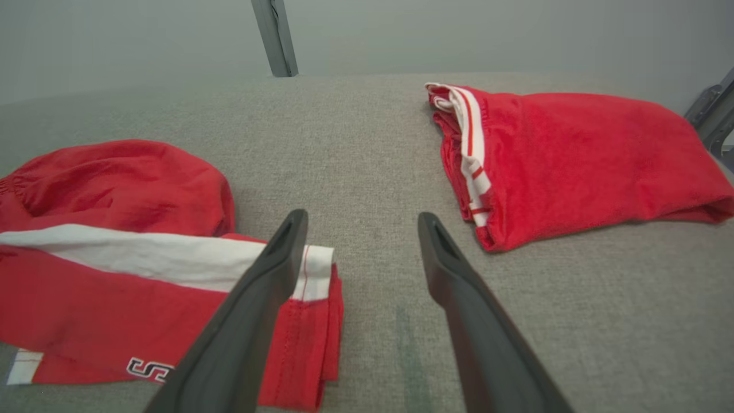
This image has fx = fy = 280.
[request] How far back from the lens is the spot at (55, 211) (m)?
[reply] About 0.201 m.
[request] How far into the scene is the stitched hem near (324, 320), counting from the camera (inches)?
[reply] It's 5.0 in away.
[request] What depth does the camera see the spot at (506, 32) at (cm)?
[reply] Maybe 56.1 cm.
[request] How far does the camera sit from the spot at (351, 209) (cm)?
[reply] 20.4 cm or so.
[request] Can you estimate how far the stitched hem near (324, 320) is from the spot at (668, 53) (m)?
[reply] Straight line: 0.861 m.
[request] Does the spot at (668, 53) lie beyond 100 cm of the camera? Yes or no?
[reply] no
